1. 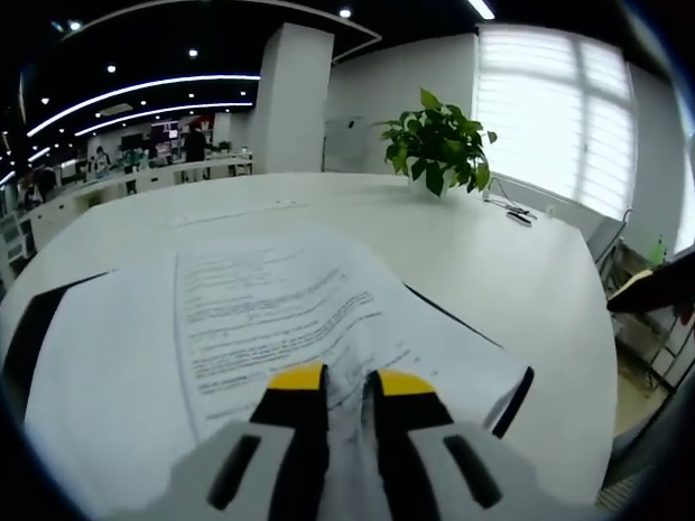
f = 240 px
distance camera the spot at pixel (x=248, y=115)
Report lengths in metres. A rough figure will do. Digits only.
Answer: 5.66
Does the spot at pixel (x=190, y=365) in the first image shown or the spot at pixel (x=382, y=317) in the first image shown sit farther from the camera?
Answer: spot at pixel (x=382, y=317) in the first image shown
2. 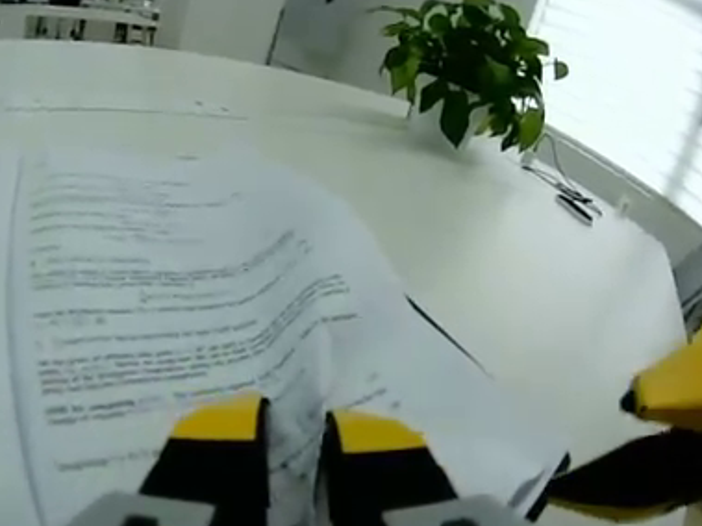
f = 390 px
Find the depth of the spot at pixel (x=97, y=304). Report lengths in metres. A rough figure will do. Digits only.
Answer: 0.12
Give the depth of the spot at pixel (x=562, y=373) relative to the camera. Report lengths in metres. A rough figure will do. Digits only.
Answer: 0.22
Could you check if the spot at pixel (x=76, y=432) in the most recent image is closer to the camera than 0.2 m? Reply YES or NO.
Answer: YES
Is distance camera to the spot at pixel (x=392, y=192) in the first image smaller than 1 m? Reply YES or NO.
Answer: YES
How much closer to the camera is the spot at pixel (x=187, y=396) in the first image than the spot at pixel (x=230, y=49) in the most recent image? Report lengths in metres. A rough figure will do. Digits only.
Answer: 2.35
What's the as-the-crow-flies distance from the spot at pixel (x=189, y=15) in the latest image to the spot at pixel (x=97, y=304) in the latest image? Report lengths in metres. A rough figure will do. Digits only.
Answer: 2.71
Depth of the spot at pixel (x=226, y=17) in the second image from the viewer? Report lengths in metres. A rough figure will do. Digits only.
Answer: 2.24
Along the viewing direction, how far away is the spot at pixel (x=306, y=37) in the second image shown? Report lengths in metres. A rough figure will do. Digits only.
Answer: 3.01
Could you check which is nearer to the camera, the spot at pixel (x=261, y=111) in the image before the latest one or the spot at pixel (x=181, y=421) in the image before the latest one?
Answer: spot at pixel (x=181, y=421) in the image before the latest one
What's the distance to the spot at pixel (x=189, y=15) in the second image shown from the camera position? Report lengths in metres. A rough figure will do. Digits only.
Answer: 2.05
